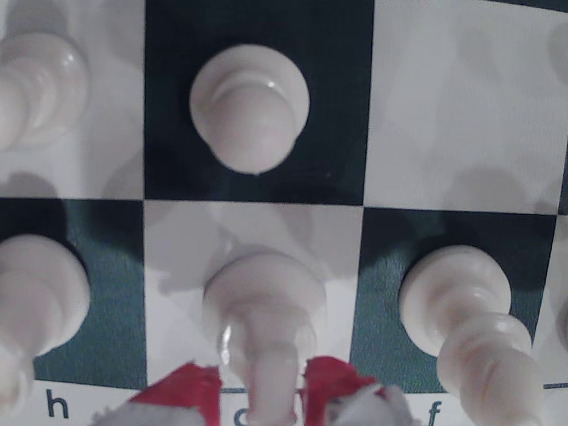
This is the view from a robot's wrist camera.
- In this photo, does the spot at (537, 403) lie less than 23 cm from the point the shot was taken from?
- Yes
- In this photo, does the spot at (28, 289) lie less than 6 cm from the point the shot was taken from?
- No
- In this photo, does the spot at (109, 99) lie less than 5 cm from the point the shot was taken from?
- No
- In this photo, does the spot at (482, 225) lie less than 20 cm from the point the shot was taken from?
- Yes
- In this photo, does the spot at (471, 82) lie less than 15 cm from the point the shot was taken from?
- Yes
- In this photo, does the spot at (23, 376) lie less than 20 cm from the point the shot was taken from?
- Yes
